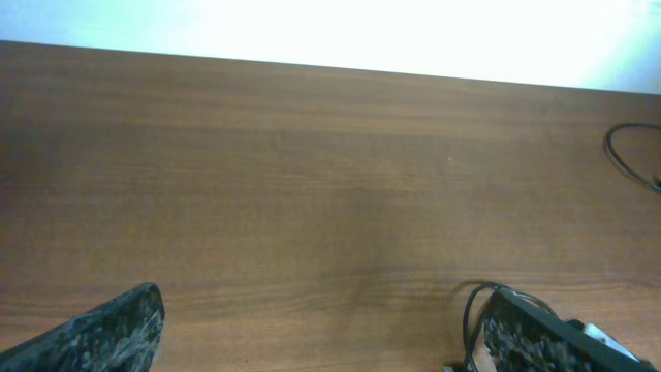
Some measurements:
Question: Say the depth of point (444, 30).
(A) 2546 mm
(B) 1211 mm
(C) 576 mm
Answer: (C)

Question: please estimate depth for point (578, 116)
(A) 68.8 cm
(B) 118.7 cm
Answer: (A)

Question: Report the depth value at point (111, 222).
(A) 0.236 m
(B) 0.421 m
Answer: (B)

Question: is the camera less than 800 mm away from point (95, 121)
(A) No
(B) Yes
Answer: (B)

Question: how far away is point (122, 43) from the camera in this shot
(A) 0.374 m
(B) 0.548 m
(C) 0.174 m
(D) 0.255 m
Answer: (B)

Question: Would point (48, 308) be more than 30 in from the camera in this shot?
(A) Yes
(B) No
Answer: (B)

